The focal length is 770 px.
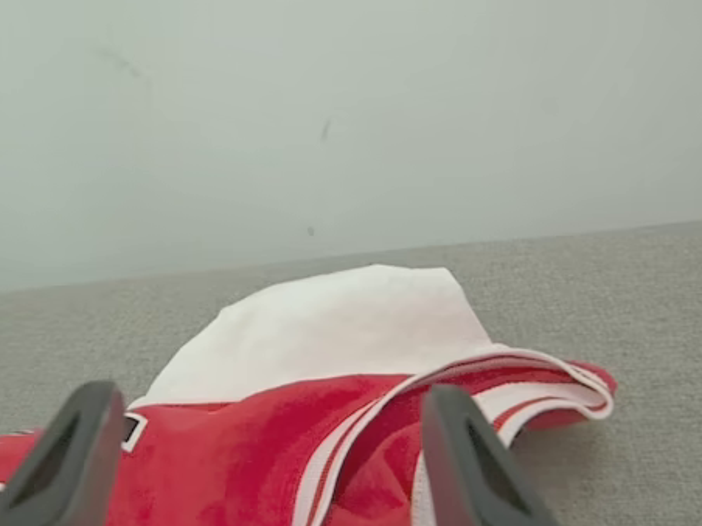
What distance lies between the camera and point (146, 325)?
371mm

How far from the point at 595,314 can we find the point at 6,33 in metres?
0.522

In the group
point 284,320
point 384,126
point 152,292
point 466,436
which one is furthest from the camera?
point 384,126

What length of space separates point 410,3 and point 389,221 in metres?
0.184

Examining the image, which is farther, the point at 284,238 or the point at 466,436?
the point at 284,238

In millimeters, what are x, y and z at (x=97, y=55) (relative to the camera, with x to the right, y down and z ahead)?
(-209, -170, 617)

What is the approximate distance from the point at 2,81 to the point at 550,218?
0.481 m

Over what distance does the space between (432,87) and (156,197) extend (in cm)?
26.0

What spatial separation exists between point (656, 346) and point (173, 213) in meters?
0.479

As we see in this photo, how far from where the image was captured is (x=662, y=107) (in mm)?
617

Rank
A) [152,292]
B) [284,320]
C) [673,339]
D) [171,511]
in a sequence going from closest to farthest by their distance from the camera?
1. [171,511]
2. [284,320]
3. [673,339]
4. [152,292]

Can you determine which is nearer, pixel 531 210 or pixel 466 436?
pixel 466 436

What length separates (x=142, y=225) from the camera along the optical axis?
69.5 centimetres

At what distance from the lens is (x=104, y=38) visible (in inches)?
24.01

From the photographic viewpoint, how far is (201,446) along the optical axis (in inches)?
8.72

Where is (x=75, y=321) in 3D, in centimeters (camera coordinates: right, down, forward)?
(-14.5, 3.1, 38.7)

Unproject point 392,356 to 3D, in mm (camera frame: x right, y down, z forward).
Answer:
(14, 33, 270)

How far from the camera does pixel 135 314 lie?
38.8 cm

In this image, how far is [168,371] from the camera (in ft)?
0.883

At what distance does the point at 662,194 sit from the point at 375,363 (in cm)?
46.7

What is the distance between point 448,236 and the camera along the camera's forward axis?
2.249 ft

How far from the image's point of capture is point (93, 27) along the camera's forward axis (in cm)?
60.6
